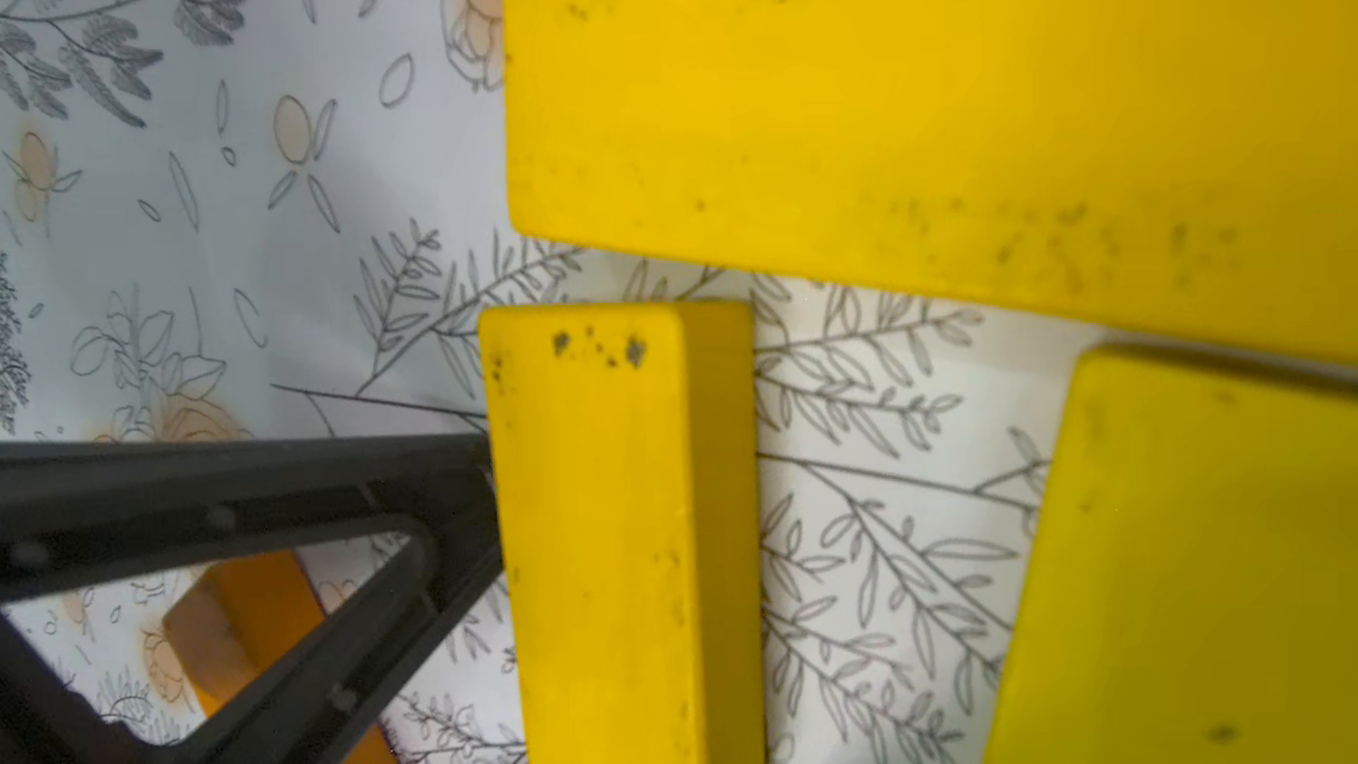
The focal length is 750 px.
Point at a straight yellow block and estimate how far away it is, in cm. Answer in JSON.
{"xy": [615, 385], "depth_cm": 8.1}
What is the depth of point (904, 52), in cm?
6.1
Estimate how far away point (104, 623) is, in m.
0.195
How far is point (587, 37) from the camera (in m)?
0.074
